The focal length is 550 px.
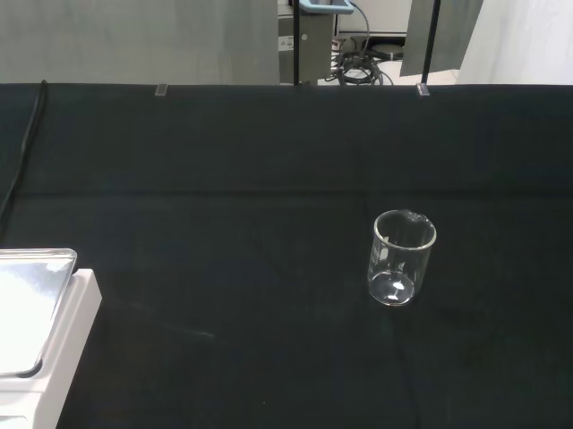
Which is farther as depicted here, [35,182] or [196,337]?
[35,182]

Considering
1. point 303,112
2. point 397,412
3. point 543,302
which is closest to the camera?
point 397,412

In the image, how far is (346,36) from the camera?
286.4cm

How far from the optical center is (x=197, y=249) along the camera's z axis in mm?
727

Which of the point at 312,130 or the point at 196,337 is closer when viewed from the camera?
the point at 196,337

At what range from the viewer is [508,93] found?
106.4cm

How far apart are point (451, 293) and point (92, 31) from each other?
138.3cm

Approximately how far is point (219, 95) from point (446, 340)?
64.0 cm

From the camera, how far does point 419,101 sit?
1.035 m

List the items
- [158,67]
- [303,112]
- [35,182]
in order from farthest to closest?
[158,67] → [303,112] → [35,182]

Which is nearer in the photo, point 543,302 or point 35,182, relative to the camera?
point 543,302

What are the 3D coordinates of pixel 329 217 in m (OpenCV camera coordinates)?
(0.059, 0.003, 0.780)

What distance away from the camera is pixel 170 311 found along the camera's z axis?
0.648 metres

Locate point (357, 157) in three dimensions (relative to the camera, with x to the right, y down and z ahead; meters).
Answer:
(0.112, -0.095, 0.894)

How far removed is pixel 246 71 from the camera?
183.7 cm

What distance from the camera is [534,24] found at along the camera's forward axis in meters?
1.614

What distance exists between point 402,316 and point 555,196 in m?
0.354

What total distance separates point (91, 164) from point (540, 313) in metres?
0.673

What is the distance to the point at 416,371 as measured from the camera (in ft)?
1.942

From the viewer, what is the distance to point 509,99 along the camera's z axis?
3.431 ft

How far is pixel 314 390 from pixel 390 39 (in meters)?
2.656

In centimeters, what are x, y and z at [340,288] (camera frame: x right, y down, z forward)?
(6.4, 9.1, 67.9)

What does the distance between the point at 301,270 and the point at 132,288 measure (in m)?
0.210
